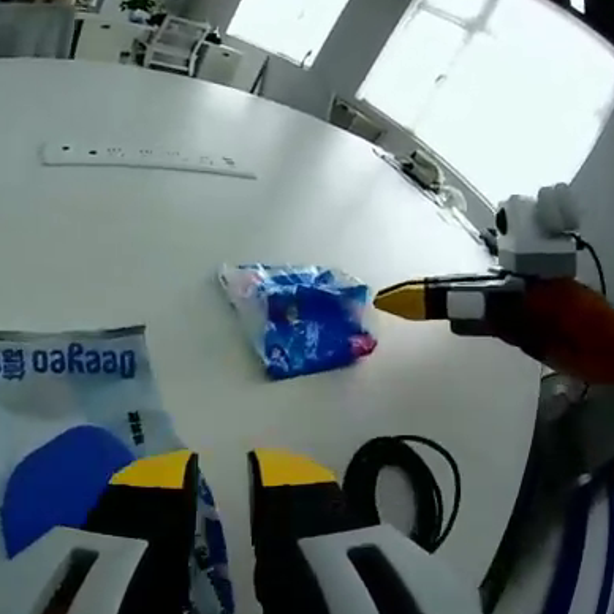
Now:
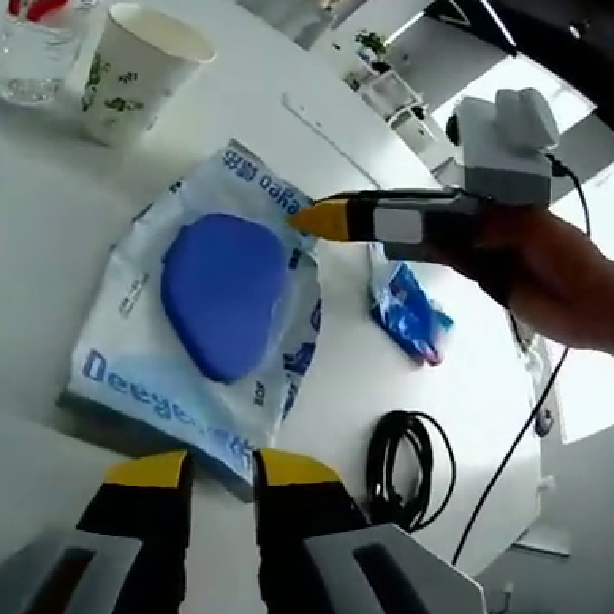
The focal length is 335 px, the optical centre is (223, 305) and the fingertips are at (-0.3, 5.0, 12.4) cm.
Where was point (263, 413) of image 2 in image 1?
out of view
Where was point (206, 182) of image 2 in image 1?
out of view
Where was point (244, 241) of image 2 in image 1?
[70, 460]
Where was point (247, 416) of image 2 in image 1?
out of view
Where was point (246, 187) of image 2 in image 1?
[26, 387]
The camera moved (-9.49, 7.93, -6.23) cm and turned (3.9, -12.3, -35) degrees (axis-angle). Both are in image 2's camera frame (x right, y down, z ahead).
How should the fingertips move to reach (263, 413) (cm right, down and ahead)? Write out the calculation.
In image 1: out of view, so can't triangulate
Depth by eye ≈ 16.3 cm
Right of the camera ≈ 2.0 cm
Down from the camera ≈ 5.5 cm
Offset = (right, down, depth) - fingertips = (2.0, 5.5, 16.3) - (-0.3, 5.0, 12.4) = (2.3, 0.5, 3.9) cm
Would closing now pinch that exact spot? no
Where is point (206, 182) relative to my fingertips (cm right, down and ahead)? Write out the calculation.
In image 1: out of view, so can't triangulate
Depth by eye ≈ 20.7 cm
Right of the camera ≈ -1.1 cm
Down from the camera ≈ -8.0 cm
Offset = (right, down, depth) - fingertips = (-1.1, -8.0, 20.7) - (-0.3, 5.0, 12.4) = (-0.8, -13.0, 8.3) cm
Would closing now pinch that exact spot? no
